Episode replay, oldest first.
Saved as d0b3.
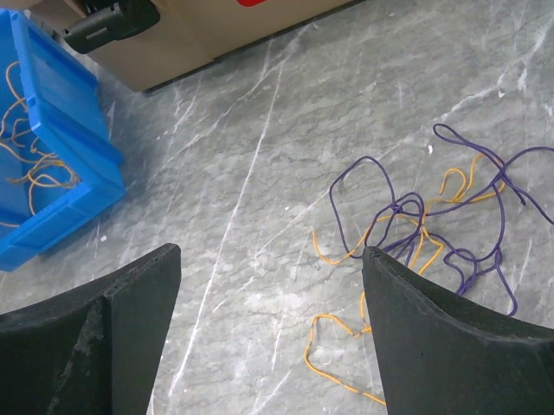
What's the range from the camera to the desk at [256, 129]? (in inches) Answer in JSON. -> {"answer_in": 15}
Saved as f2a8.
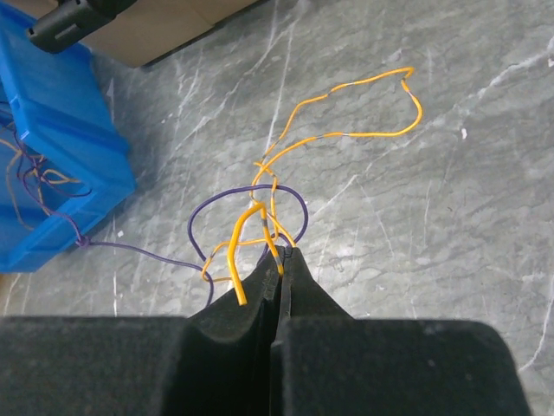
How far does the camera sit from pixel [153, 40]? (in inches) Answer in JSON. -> {"answer_in": 14}
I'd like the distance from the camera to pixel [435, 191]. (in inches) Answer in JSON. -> {"answer_in": 10}
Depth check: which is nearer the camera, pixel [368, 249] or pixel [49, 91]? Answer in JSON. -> {"answer": "pixel [368, 249]"}
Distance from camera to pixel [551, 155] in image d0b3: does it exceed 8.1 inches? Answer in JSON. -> {"answer": true}
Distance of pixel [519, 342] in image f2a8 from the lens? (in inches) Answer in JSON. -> {"answer_in": 9}
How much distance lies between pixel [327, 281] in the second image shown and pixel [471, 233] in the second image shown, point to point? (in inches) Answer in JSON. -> {"answer_in": 4}
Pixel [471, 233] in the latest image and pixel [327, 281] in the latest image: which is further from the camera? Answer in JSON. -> {"answer": "pixel [327, 281] in the latest image"}
